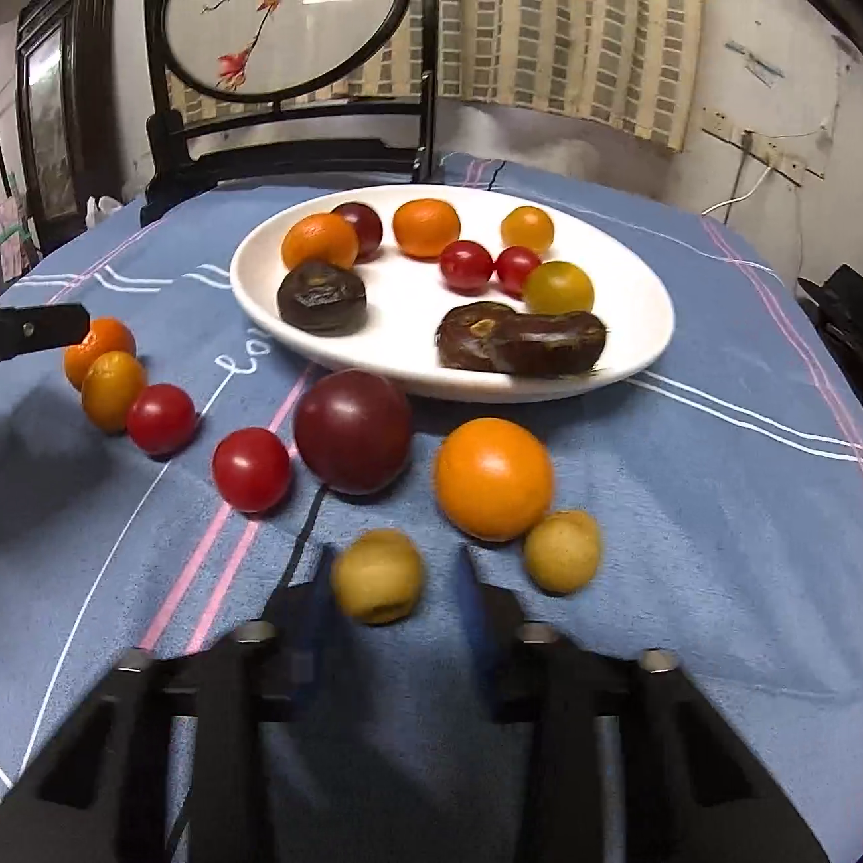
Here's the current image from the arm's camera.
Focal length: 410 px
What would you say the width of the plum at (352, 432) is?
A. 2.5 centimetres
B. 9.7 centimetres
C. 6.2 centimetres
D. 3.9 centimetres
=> D.
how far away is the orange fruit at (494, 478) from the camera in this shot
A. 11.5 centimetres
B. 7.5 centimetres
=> A.
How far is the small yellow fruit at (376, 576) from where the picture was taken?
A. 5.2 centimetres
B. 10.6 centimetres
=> B.
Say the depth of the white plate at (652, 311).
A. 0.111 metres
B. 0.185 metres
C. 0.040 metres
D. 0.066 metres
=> B.
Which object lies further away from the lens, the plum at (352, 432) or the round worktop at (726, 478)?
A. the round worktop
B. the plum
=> A.
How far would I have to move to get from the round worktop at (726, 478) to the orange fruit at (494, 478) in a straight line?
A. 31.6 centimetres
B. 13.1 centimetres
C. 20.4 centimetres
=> B.
